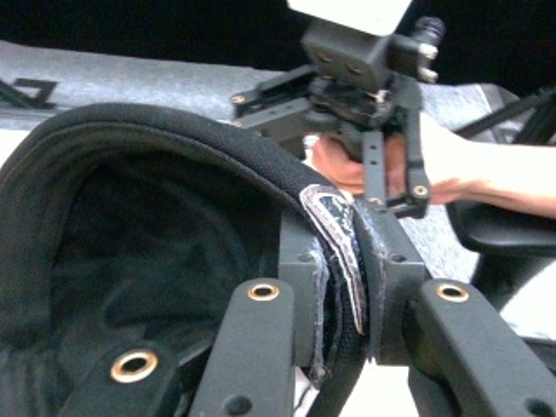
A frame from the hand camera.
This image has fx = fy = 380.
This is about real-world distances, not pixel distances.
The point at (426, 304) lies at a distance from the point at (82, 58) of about 1.68 m.
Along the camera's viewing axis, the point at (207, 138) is 0.10 m out.
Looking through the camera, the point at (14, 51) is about 1.43 m away.
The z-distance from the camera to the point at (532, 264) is 0.42 m.
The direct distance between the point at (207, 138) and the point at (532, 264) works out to 0.46 m.
